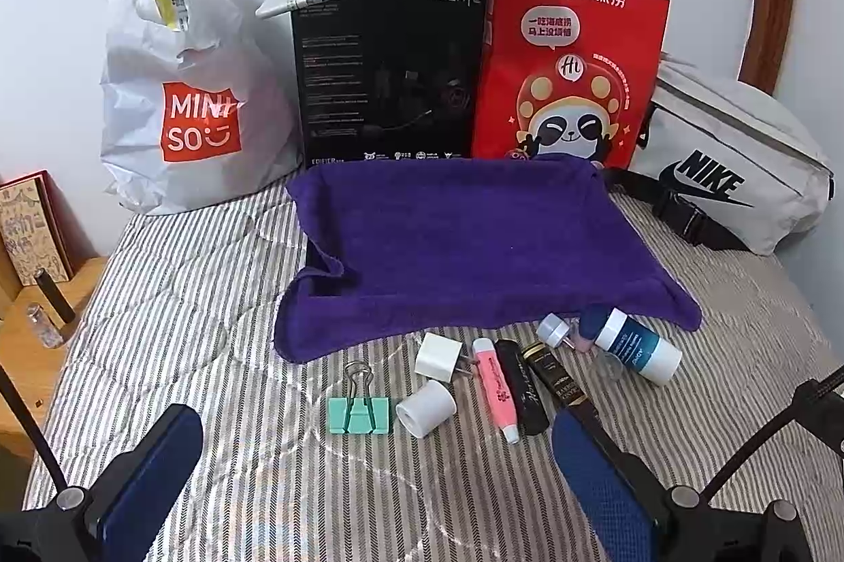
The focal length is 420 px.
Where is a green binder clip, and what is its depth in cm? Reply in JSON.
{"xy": [356, 412], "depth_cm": 27.7}
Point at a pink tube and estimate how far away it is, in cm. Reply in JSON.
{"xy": [496, 394], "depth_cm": 28.5}
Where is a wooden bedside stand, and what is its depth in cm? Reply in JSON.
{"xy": [31, 363], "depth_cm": 51.0}
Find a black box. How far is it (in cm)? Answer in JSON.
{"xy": [386, 62], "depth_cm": 41.3}
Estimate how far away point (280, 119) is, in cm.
44.4
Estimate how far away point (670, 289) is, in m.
0.32
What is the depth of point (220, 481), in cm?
25.1
